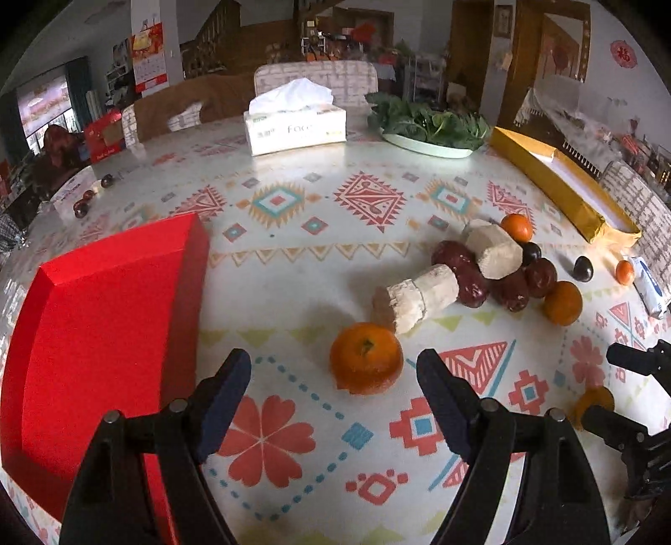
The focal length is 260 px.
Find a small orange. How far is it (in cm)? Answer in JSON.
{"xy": [367, 354], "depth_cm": 11.1}
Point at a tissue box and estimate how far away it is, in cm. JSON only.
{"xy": [313, 125], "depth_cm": 30.3}
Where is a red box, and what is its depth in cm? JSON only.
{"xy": [136, 324], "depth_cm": 14.5}
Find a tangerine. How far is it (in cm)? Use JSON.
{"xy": [518, 226], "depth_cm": 18.1}
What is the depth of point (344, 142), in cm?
34.3
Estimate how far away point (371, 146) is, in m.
0.336
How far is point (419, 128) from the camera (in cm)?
31.0
